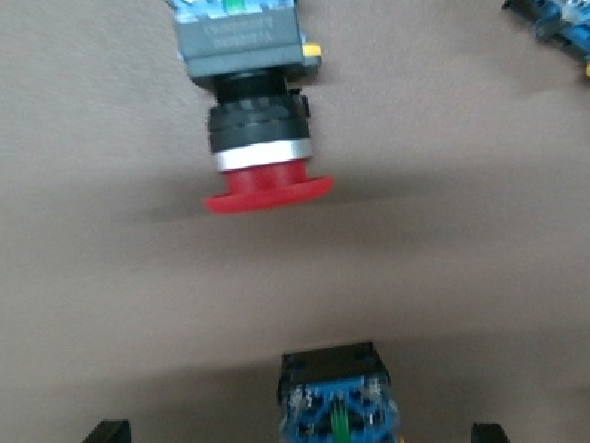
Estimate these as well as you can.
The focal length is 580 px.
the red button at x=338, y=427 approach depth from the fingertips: 11 millimeters
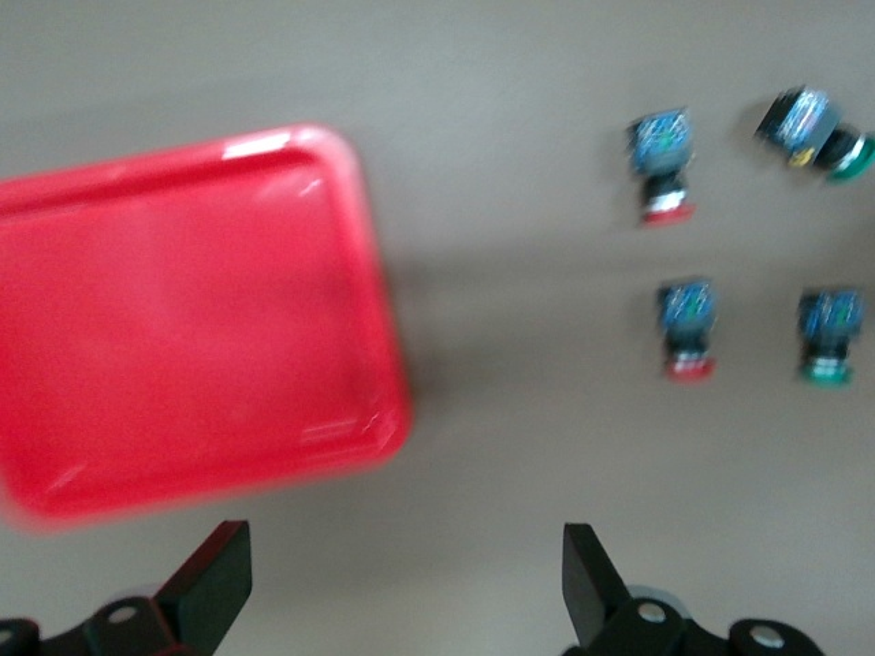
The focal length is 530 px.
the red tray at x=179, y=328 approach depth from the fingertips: 259 millimeters
